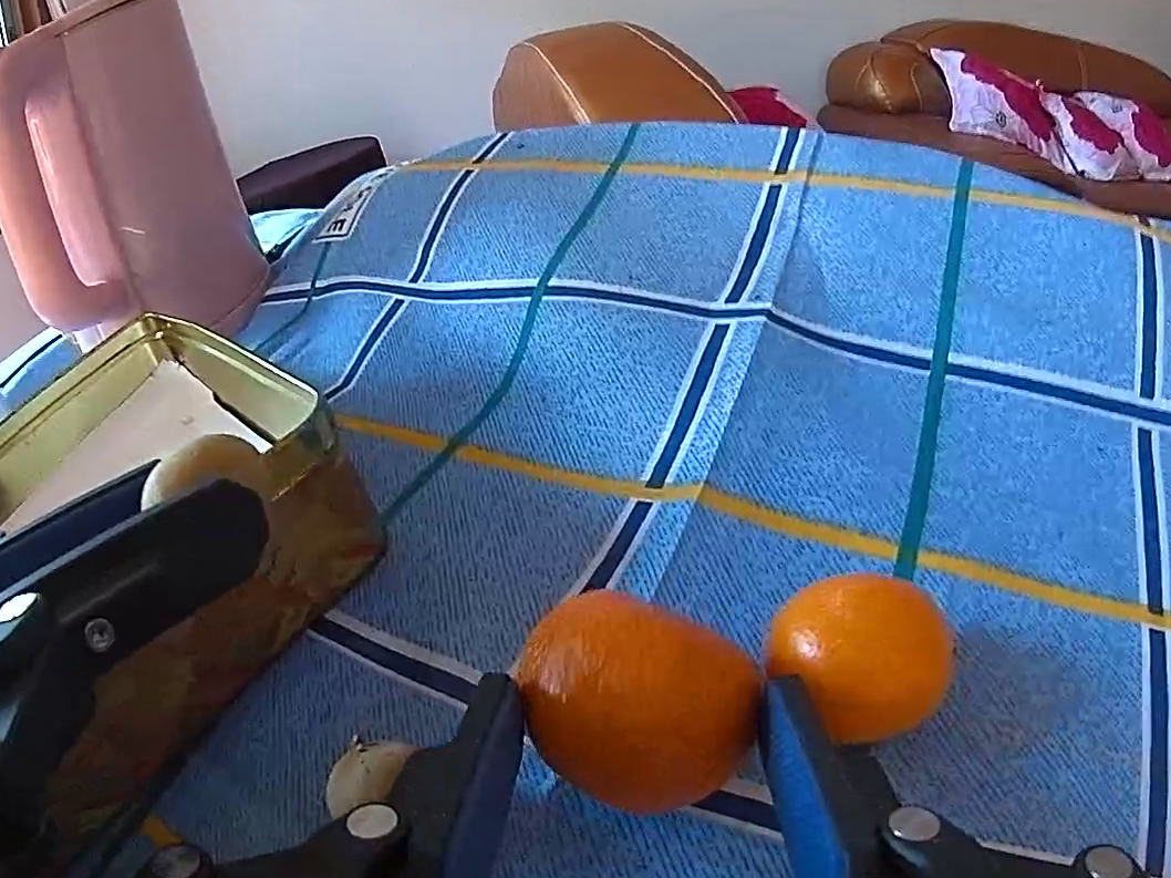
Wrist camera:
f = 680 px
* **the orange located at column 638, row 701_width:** 4.4cm
